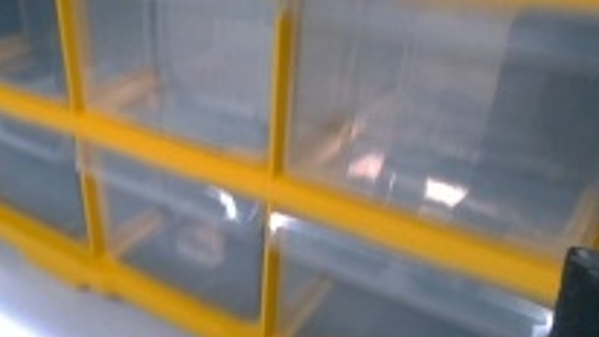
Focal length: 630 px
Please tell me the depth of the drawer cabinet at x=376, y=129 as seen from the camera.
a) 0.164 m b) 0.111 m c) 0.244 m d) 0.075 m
c
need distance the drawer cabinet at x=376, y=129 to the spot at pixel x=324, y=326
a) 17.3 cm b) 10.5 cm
b
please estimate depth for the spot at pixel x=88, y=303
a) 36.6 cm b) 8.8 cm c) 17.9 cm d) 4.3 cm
a
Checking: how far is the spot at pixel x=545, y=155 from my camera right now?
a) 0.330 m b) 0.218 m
b
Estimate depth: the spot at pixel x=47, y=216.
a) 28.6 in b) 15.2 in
b
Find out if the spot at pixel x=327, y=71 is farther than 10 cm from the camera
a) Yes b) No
a
